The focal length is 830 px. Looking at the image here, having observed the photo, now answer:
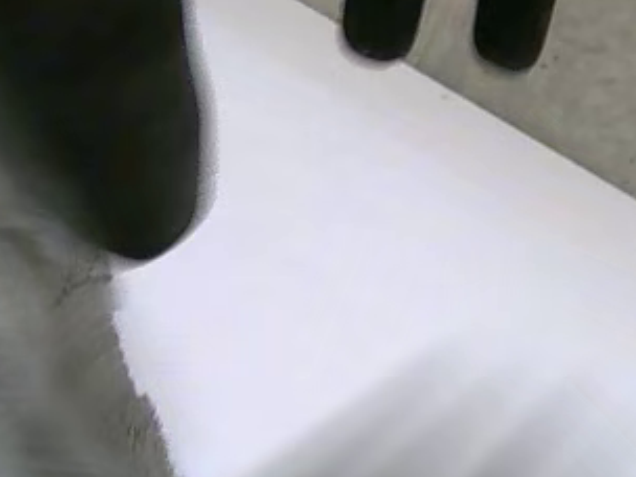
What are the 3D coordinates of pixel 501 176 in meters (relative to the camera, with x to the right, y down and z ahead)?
(0.128, -0.043, 0.564)

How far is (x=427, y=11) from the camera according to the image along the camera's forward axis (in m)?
0.69

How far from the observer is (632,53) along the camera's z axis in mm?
600

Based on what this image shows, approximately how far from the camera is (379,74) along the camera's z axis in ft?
2.13

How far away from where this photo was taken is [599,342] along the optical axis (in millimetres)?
434

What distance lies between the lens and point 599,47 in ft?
2.02

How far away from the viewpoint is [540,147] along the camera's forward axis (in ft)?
2.09

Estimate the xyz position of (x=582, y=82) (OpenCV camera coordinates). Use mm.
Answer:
(209, -123, 628)

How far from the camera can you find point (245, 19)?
0.65 m

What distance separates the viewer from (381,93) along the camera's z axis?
0.61 meters

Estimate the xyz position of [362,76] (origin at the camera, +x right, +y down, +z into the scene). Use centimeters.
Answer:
(3.5, -12.5, 63.2)

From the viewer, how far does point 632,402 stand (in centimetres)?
40.2
